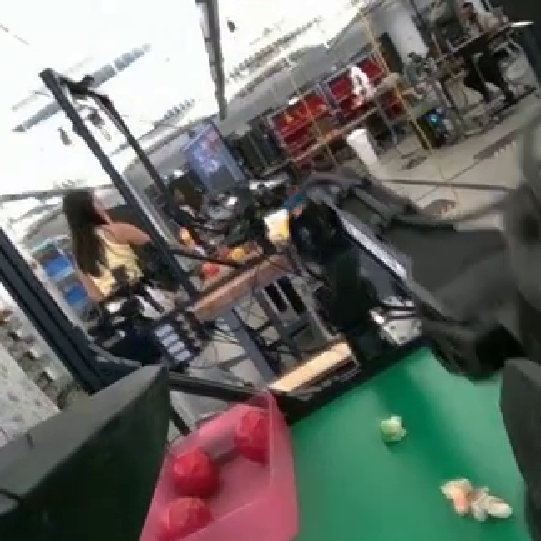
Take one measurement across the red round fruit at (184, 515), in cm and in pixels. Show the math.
Actual span ~ 5.9 cm
Endpoints: (159, 528), (205, 505)
Apparent span = sqrt((205 - 159)**2 + (528 - 505)**2) = 51 px
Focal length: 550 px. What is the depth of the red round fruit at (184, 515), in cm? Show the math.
Depth = focal length * actual span / apparent span = 550 * 5.9 / 51 = 63.6 cm
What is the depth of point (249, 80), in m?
4.96
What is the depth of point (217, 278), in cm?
257.1
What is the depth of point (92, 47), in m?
4.74
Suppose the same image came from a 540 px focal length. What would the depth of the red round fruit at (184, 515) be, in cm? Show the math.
Depth = focal length * actual span / apparent span = 540 * 5.9 / 51 = 62.5 cm
